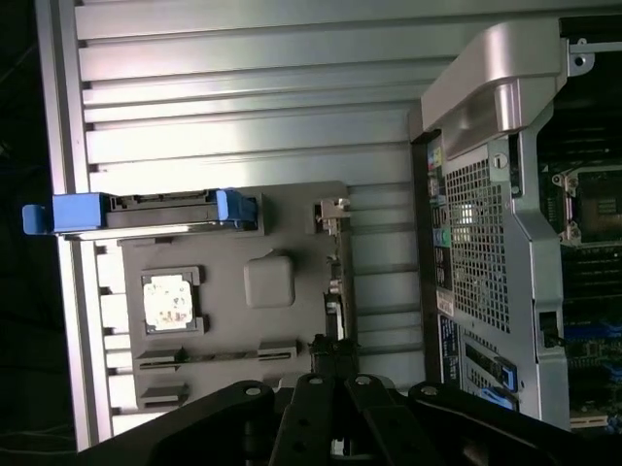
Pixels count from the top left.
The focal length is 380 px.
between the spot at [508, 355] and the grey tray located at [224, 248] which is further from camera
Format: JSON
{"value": "grey tray located at [224, 248]"}

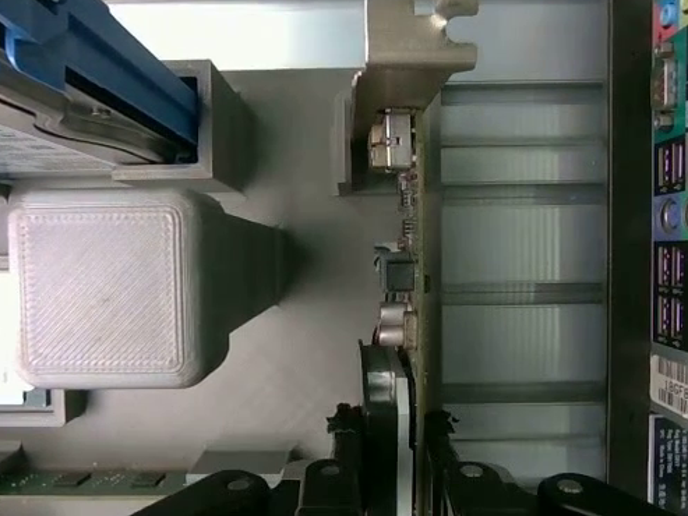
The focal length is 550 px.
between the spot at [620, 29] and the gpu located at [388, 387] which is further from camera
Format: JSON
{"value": "spot at [620, 29]"}

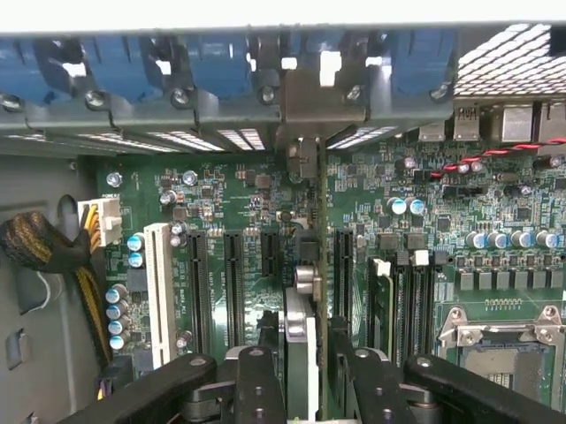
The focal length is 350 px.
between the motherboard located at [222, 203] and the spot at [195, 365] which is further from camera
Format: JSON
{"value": "motherboard located at [222, 203]"}

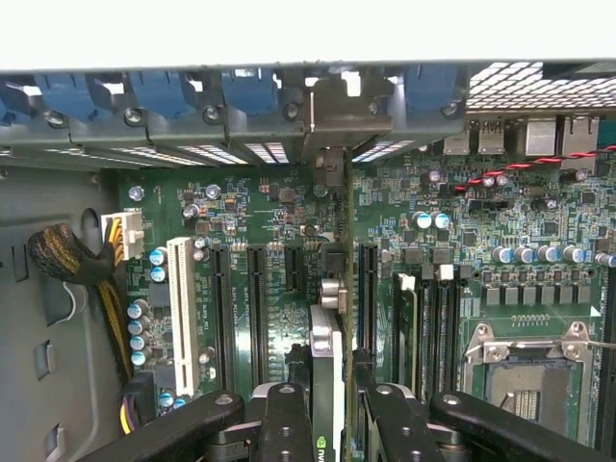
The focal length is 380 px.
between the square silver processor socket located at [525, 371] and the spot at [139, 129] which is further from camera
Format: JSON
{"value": "square silver processor socket located at [525, 371]"}

